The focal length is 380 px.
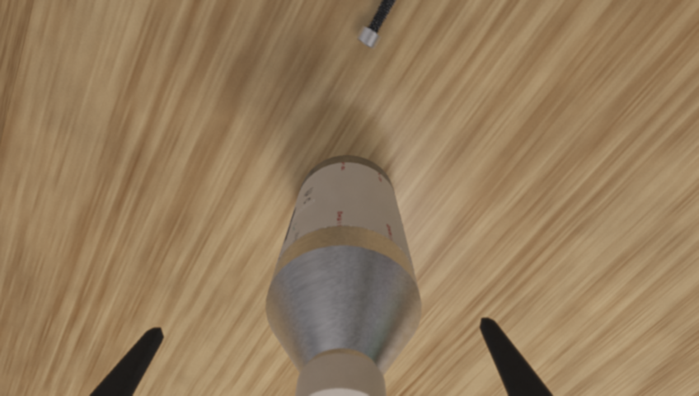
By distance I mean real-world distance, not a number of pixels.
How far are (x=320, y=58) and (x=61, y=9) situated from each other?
14.9 centimetres

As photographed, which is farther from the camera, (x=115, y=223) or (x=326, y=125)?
(x=115, y=223)

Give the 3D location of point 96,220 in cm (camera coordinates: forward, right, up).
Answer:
(27.2, -18.1, -1.6)

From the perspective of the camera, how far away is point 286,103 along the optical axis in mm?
236

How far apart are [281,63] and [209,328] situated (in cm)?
22.0

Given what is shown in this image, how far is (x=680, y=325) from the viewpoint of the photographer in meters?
0.308

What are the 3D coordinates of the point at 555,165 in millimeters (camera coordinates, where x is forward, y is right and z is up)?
(252, 137, 22)

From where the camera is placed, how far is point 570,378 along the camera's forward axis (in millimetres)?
333

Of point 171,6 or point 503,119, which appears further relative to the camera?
point 503,119

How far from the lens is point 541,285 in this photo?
292 mm

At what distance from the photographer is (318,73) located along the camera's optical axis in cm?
22.9

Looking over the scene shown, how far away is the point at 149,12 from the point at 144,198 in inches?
4.71

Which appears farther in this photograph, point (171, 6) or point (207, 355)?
point (207, 355)

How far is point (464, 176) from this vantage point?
0.255 meters

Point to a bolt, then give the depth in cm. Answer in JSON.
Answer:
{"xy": [375, 24], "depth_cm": 20.8}

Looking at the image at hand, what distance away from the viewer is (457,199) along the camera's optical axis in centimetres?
26.3

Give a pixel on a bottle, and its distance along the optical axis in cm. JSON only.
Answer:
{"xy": [344, 281], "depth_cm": 13.9}

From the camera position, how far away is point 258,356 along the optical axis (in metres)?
0.326

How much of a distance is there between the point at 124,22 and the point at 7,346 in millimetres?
299
